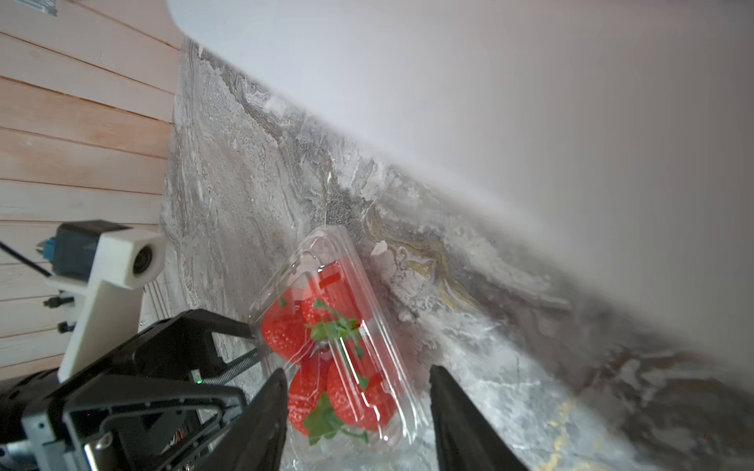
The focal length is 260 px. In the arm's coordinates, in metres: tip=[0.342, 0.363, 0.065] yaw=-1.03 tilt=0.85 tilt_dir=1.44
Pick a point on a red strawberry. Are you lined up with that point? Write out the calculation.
Red strawberry: at (310, 380)
Where the gripper would land if it went straight down: (430, 341)
Gap right in the image ≈ -0.051 m
Gap up in the image ≈ -0.022 m
Image right, in the arm's axes = (cos(yaw), sin(yaw)) = (cos(-1.03), sin(-1.03)) = (0.515, -0.857)
Image up, in the arm's axes = (-sin(yaw), cos(yaw)) = (0.857, 0.515)
Move = gap right × image right + gap up × image up = -0.051 × (0.515, -0.857) + (-0.022) × (0.857, 0.515) = (-0.045, 0.032) m
Target = tip + move = (0.342, 0.363) + (-0.045, 0.032) = (0.297, 0.395) m
Length of the move = √((-0.045)² + 0.032²) = 0.055 m
Lined up (within 0.02 m)? 0.055 ≥ 0.02, so no
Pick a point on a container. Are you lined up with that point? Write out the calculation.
Container: at (375, 429)
Where the gripper would land if it went straight down: (430, 341)
Gap right in the image ≈ -0.022 m
Gap up in the image ≈ -0.042 m
Image right, in the arm's axes = (cos(yaw), sin(yaw)) = (cos(-1.03), sin(-1.03)) = (0.515, -0.857)
Image up, in the arm's axes = (-sin(yaw), cos(yaw)) = (0.857, 0.515)
Move = gap right × image right + gap up × image up = -0.022 × (0.515, -0.857) + (-0.042) × (0.857, 0.515) = (-0.047, -0.003) m
Target = tip + move = (0.342, 0.363) + (-0.047, -0.003) = (0.295, 0.360) m
Length of the move = √((-0.047)² + (-0.003)²) = 0.047 m
Lined up (within 0.02 m)? 0.047 ≥ 0.02, so no
